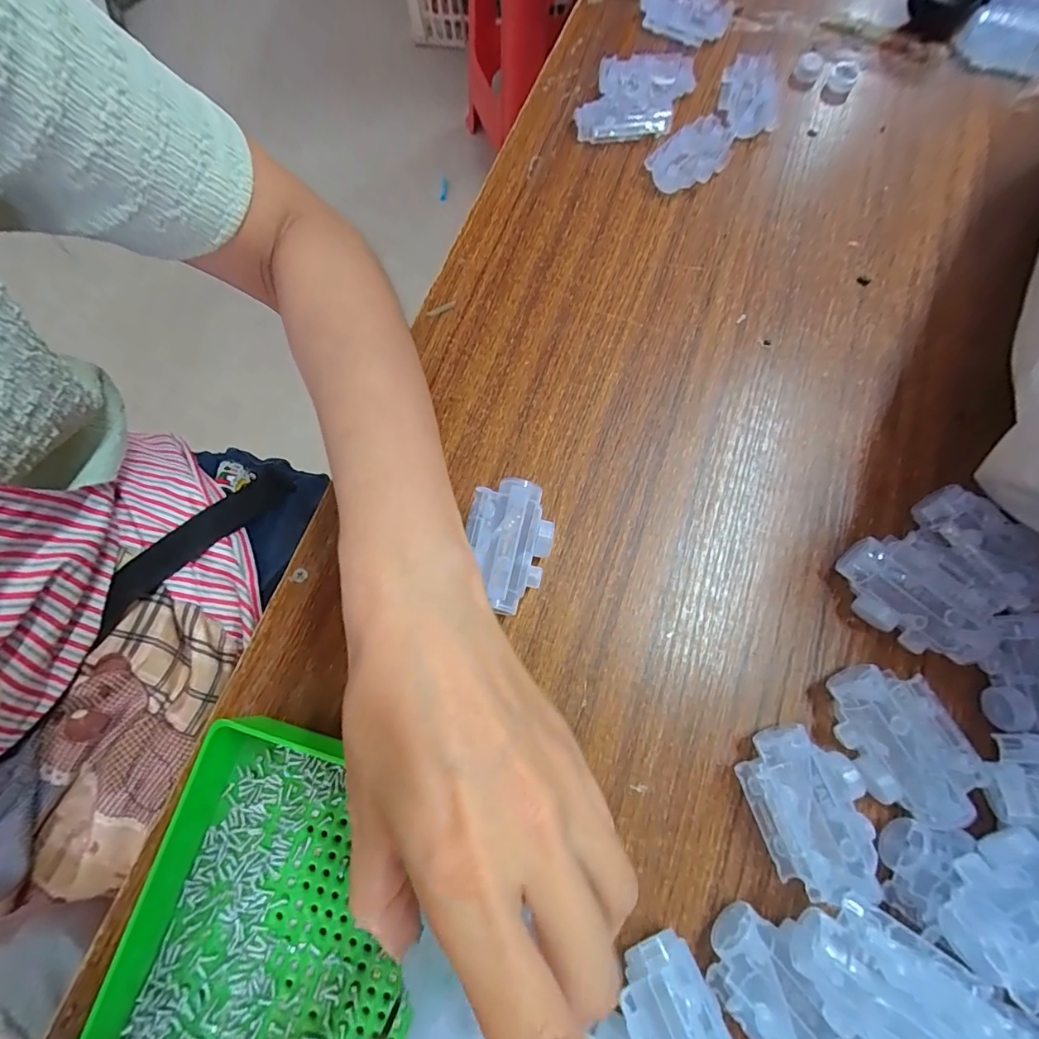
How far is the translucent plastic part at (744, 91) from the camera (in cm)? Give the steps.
Opposite edges: (747, 54), (747, 139)
Real size ≈ 6.3 cm
Size in the image = 139 - 54 = 85 px
Focal length ≈ 480 px
Distance from the camera = focal length × real size / size in the image = 480 × 6.3 / 85 = 35.6 cm
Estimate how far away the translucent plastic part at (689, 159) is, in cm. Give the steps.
Opposite edges: (655, 187), (728, 127)
Real size ≈ 6.7 cm
Size in the image = √((728 - 655)² + (187 - 127)²) = 94 px
Distance from the camera = focal length × real size / size in the image = 480 × 6.7 / 94 = 34.2 cm
